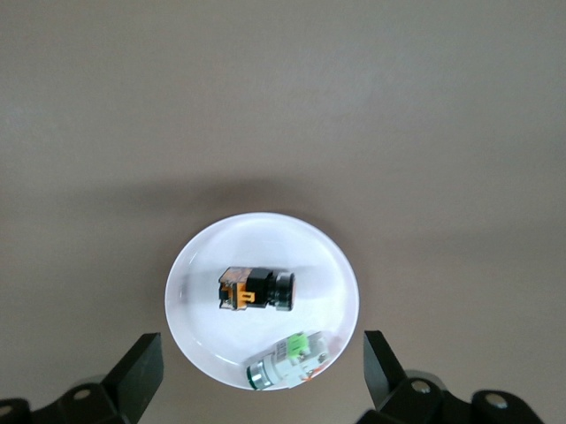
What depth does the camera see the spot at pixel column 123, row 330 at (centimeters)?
about 34.9 cm
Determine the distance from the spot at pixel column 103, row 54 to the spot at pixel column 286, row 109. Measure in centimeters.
about 16.5 cm
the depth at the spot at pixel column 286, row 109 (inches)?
about 12.0 in
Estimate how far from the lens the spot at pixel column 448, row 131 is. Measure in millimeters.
about 310 mm
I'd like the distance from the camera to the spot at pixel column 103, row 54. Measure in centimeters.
about 29.3 cm
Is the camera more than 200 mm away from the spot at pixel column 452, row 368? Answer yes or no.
yes
